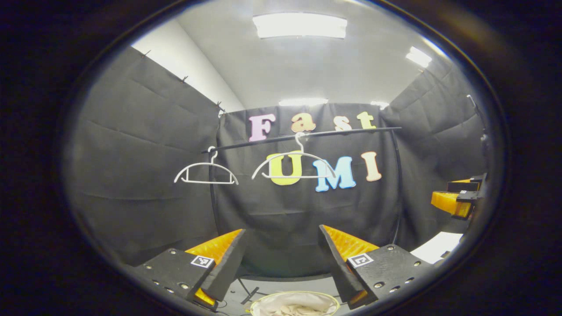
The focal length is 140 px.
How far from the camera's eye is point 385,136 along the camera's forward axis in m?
1.064

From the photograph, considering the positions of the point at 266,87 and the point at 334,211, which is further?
the point at 266,87

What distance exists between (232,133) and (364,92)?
9.933 ft

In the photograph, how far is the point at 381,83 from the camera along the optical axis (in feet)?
6.404

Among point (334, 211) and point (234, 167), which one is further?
point (234, 167)

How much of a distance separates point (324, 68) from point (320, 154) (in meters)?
2.267

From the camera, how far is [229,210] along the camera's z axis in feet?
3.628

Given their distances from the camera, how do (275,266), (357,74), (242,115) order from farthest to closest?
(357,74)
(242,115)
(275,266)

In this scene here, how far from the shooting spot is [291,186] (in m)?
1.159

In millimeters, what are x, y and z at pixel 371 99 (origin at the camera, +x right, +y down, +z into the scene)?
(2214, -1679, 2592)

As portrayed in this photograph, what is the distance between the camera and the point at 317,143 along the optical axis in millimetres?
1316

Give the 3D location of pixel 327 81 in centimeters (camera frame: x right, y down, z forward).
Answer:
(101.2, -195.4, 248.2)

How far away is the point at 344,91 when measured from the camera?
260.7cm

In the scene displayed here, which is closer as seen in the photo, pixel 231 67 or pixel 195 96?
pixel 195 96

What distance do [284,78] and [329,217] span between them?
9.976 ft

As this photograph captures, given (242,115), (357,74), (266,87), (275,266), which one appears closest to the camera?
(275,266)

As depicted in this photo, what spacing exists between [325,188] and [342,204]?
0.715 ft

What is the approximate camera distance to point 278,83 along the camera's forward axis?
274.6 centimetres

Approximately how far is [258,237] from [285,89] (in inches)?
130.13

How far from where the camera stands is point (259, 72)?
7.877 feet

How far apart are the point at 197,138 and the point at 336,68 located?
2.786 meters

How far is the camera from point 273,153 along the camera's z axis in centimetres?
131.9

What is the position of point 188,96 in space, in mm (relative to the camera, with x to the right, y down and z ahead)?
(-925, -727, 1047)
